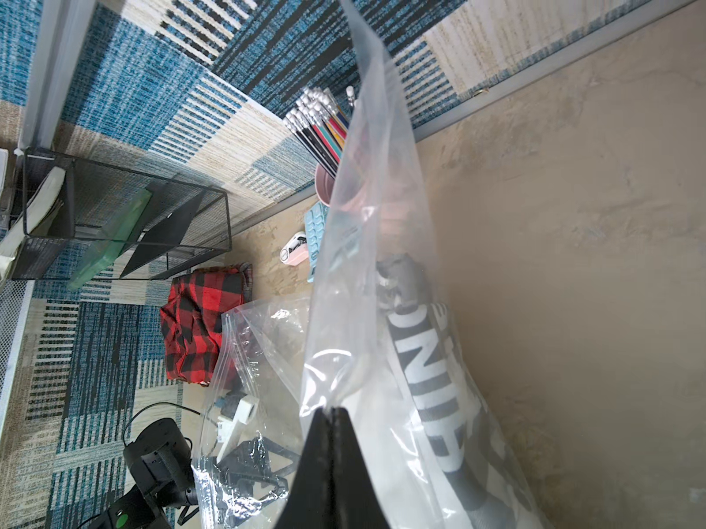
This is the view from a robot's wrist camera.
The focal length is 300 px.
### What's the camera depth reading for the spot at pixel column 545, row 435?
31.0 cm

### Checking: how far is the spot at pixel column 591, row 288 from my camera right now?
30.5 cm

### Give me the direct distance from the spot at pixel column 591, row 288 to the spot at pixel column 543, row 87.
21.6 cm

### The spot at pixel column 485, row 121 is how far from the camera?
38.7 cm

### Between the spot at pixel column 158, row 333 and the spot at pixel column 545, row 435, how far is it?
91.6 cm

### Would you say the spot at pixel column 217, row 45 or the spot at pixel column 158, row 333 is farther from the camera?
The spot at pixel column 158, row 333

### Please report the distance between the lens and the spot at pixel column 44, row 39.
25.2 cm

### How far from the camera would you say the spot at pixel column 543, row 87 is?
35.5 cm

